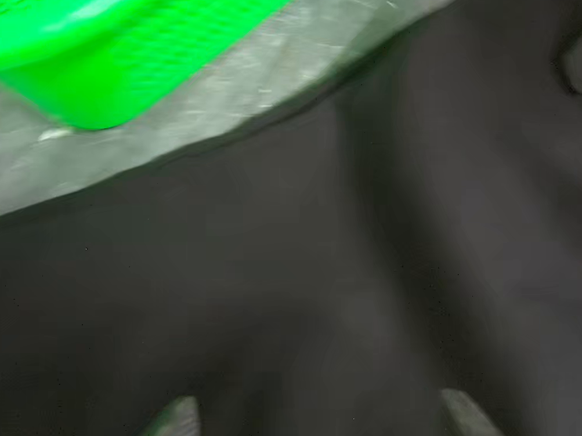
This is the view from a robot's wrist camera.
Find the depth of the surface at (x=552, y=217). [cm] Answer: 14.1 cm
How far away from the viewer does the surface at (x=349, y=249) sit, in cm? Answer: 19.3 cm
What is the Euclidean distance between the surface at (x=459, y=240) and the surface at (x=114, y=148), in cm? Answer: 18.2 cm
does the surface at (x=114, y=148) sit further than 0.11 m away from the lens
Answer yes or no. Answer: yes
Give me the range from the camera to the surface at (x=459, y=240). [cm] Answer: 14.9 cm
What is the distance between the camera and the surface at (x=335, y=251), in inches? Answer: 7.6 in
